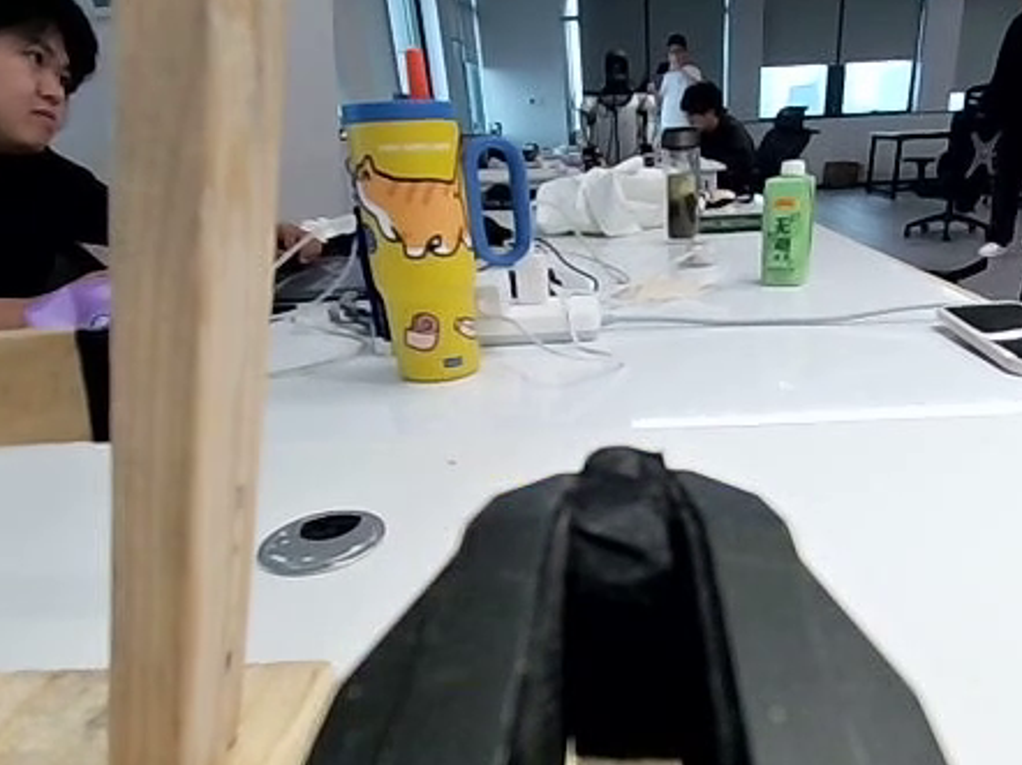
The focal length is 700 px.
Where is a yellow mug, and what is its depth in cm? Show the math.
Position in the image: (419, 195)
Opposite edges: (370, 248), (531, 216)
Span in the image = √((531 - 370)² + (248 - 216)²) = 164 px
Real span ≈ 13.2 cm
Depth = focal length × real span / span in the image = 700 × 13.2 / 164 = 56.3 cm
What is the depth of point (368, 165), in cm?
51.9
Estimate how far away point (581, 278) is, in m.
0.801
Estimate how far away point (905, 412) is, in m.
0.446
